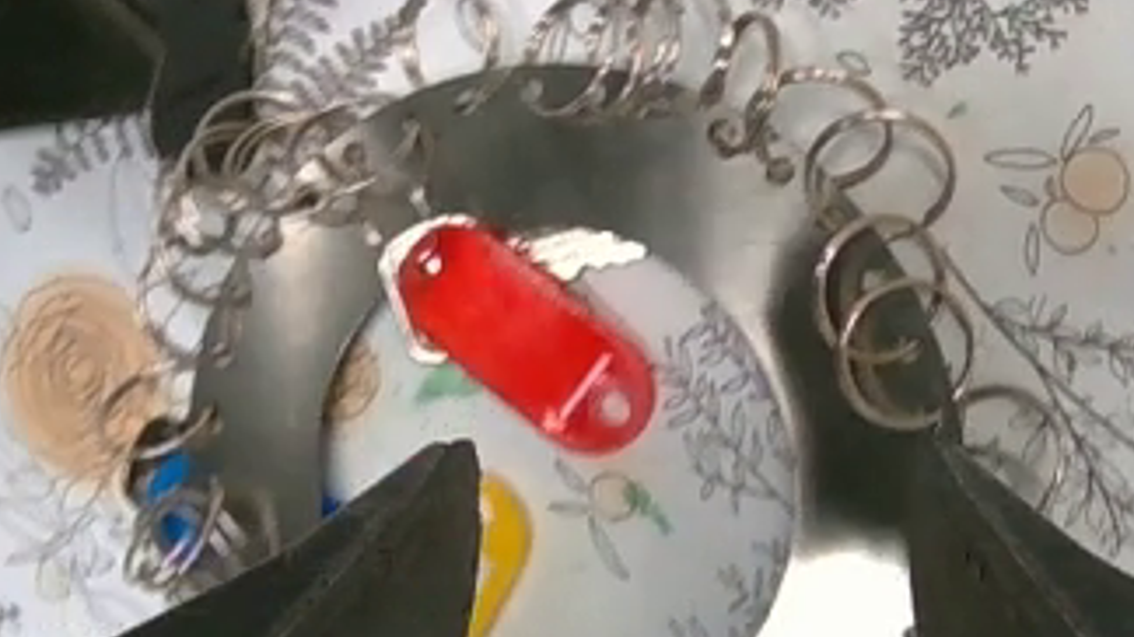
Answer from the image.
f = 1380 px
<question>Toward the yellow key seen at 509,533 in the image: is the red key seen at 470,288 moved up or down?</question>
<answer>Down.</answer>
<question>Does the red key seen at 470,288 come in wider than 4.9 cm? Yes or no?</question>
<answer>No.</answer>
